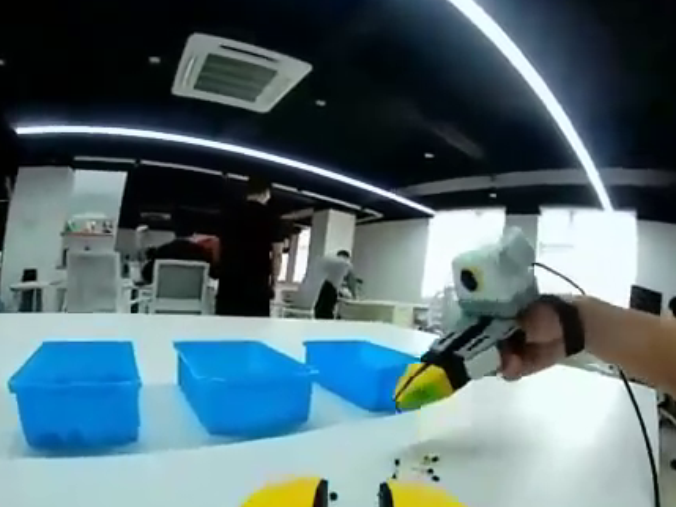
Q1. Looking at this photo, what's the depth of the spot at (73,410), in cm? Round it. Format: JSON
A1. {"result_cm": 17}

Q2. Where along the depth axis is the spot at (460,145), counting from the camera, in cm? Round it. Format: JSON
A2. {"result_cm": 350}

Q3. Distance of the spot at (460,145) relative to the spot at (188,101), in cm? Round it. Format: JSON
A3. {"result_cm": 289}

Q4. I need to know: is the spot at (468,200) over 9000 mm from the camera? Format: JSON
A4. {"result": false}

